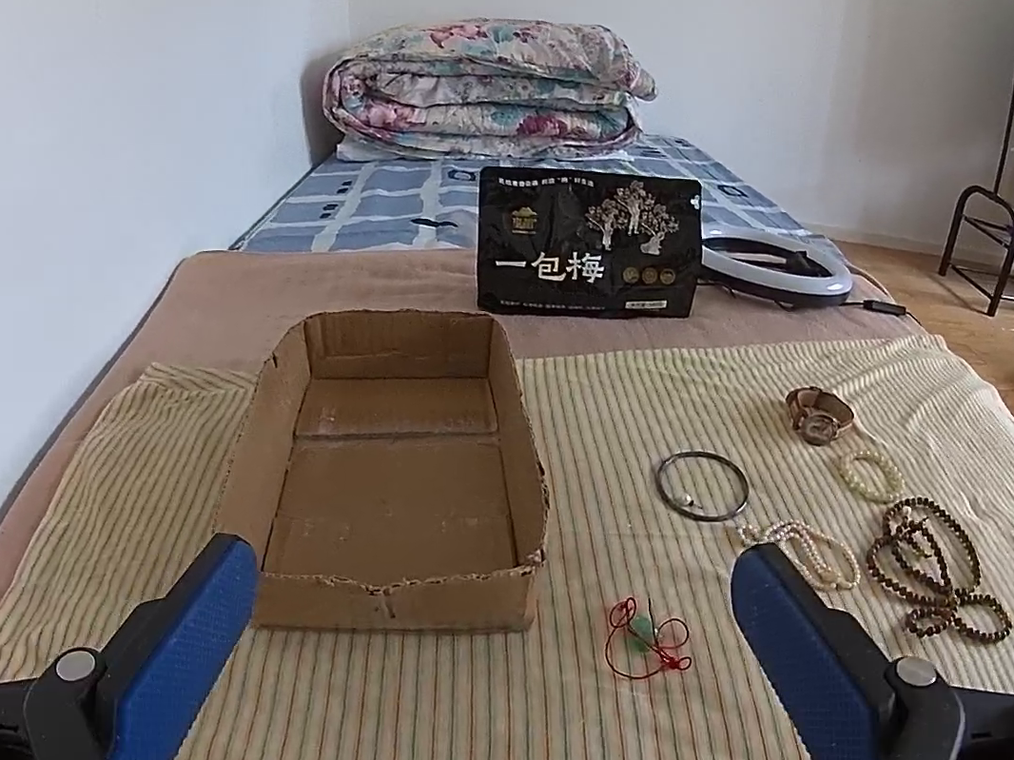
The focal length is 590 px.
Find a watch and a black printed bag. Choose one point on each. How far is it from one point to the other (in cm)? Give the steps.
Watch: at (819, 415), depth ≈ 43.2 cm
Black printed bag: at (589, 243), depth ≈ 58.8 cm
Difference in the image plane ≈ 24.1 cm
Depth difference = 58.8 - 43.2 = 15.6 cm
Straight-line distance = √(difference in the image plane² + depth difference²) = √(24.1² + 15.6²) = 28.7 cm
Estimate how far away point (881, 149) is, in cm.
168.4
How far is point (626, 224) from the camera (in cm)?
58.2
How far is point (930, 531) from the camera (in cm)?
34.7
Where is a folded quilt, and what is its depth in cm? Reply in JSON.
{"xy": [487, 92], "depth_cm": 120.2}
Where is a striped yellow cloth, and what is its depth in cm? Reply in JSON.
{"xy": [487, 730], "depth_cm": 25.6}
